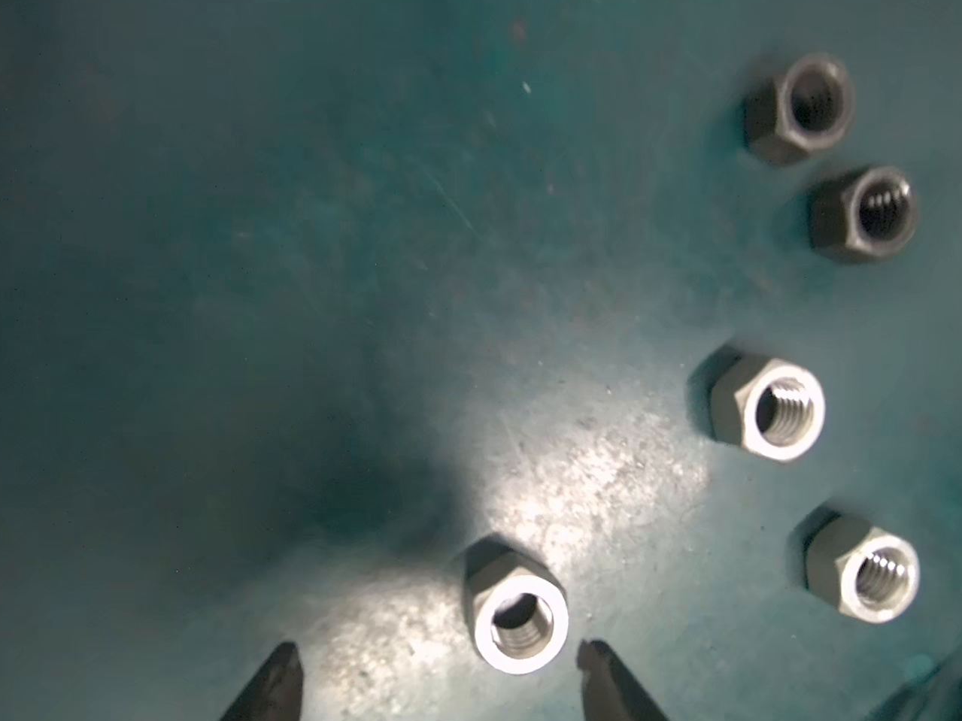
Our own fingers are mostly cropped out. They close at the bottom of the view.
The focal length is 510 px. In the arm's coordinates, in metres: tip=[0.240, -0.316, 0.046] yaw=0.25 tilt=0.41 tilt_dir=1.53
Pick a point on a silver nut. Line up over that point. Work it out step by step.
Silver nut: pixel (520, 619)
Going straight down, the gripper lands at: (416, 592)
Offset right in the picture ≈ 0.027 m
Offset up in the picture ≈ -0.007 m
Picture right, in the arm's axes = (cos(yaw), sin(yaw)) = (cos(0.25), sin(0.25)) = (0.969, 0.247)
Picture up, in the arm's axes = (-sin(yaw), cos(yaw)) = (-0.247, 0.969)
Move = offset right · picture right + offset up · picture up = 0.027 · (0.969, 0.247) + (-0.007) · (-0.247, 0.969) = (0.028, 0.000) m
Goal = tip + move = (0.240, -0.316) + (0.028, 0.000) = (0.268, -0.316) m
Length of the move = √(0.028² + 0.000²) = 0.028 m
Lined up before moving (within 0.02 m)? 0.028 ≥ 0.02, so no
